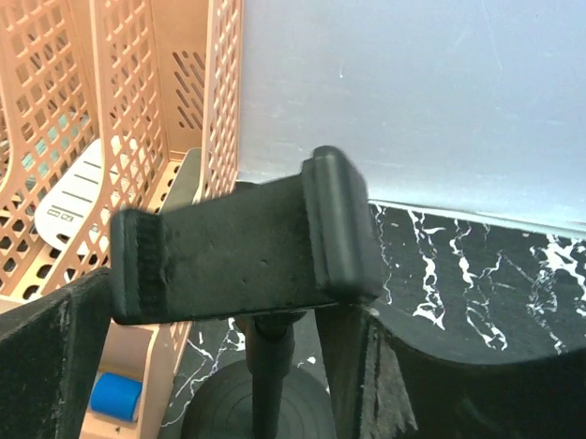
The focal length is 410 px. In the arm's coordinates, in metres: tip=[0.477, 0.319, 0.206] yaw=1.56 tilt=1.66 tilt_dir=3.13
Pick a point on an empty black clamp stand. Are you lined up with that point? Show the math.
Empty black clamp stand: at (247, 238)
Going straight down, the gripper lands at: (211, 276)
Gap right in the picture ~ 0.012 m
Gap up in the picture ~ -0.014 m (measured in the arm's xy plane; from this camera angle, the point appears above the landing spot)
Picture right, in the arm's axes = (cos(yaw), sin(yaw)) = (cos(1.56), sin(1.56)) = (0.011, 1.000)
Picture up, in the arm's axes = (-sin(yaw), cos(yaw)) = (-1.000, 0.011)
Move = gap right * picture right + gap up * picture up = 0.012 * (0.011, 1.000) + (-0.014) * (-1.000, 0.011) = (0.014, 0.012) m
New position = tip + move = (0.477, 0.319) + (0.014, 0.012) = (0.491, 0.331) m
Distance to move = sqrt(0.014**2 + 0.012**2) = 0.018 m
Lined up (within 0.02 m)? 0.018 < 0.02, so yes
